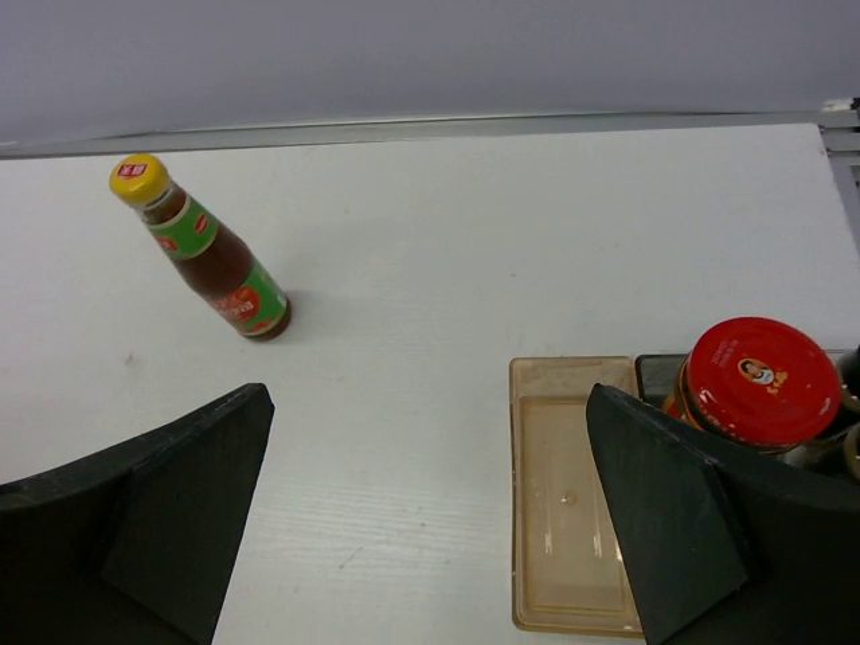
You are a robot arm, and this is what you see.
Question: What depth does the camera see the squat red-lidded jar at?
Answer: about 25 centimeters

Question: Is the squat red-lidded jar on the gripper's right or left side?
Answer: right

Question: Lateral offset, tool tip to the yellow cap?
Answer: left by 17 centimeters

Question: what's the forward distance to the yellow cap from the fingertips along the gripper's axis
Answer: about 18 centimeters

